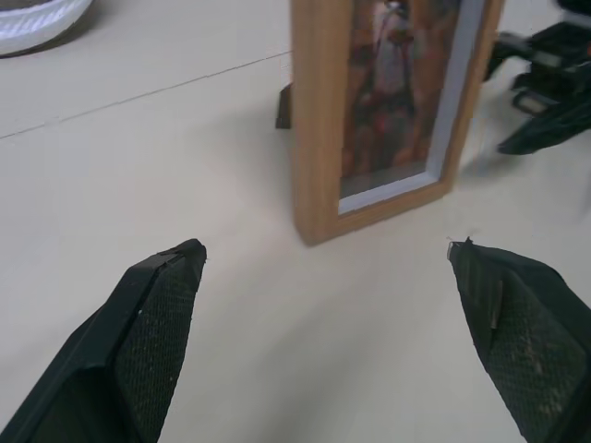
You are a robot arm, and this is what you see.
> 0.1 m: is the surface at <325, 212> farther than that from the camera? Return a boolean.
true
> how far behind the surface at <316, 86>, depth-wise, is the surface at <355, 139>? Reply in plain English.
Behind the surface at <316, 86>, at a greater camera distance, sits the surface at <355, 139>, by 0.032 m.
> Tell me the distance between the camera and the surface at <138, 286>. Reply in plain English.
The scene depth at the surface at <138, 286> is 0.071 m.
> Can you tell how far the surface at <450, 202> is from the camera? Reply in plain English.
In this image, the depth of the surface at <450, 202> is roughly 0.242 m.
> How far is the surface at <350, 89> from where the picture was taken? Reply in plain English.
From where the picture was taken, the surface at <350, 89> is about 0.172 m away.
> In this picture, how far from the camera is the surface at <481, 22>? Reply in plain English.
From the viewpoint of this photo, the surface at <481, 22> is 0.183 m away.
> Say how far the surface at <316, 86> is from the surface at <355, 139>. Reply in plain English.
The straight-line distance between the surface at <316, 86> and the surface at <355, 139> is 0.042 m.
